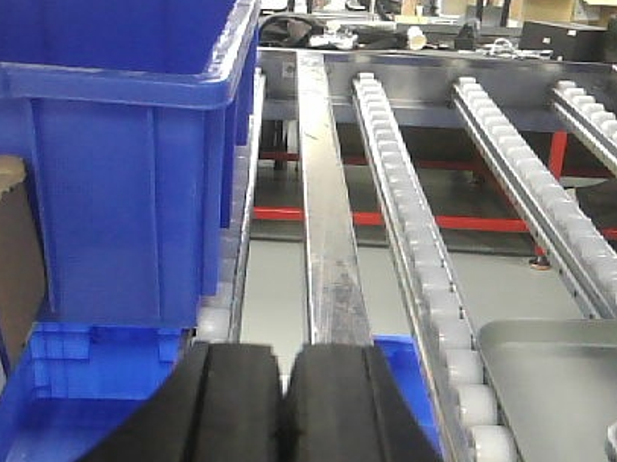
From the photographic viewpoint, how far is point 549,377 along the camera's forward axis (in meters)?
0.464

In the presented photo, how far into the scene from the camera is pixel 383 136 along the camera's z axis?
2.963 ft

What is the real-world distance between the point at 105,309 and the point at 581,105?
0.824 metres

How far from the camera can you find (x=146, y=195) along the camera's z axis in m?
0.432

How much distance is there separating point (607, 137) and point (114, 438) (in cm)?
95.9

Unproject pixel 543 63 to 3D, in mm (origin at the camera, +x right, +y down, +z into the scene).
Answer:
(352, -253, 1150)

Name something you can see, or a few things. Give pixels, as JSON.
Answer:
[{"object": "blue box", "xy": [29, 70]}]

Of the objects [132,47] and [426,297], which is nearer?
[426,297]

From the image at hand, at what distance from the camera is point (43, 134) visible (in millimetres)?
404

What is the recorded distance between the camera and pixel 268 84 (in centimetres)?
106.9

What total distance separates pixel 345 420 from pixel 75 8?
79.4 centimetres

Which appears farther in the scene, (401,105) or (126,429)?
(401,105)

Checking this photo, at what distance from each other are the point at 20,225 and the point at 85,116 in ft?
0.240

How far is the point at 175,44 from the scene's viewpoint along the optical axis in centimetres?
82.1

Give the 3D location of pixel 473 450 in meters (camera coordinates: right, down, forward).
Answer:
(0.089, 0.120, 0.413)

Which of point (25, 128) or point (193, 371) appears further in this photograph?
point (25, 128)

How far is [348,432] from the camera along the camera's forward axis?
0.309ft

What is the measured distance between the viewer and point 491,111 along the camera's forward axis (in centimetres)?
102.4
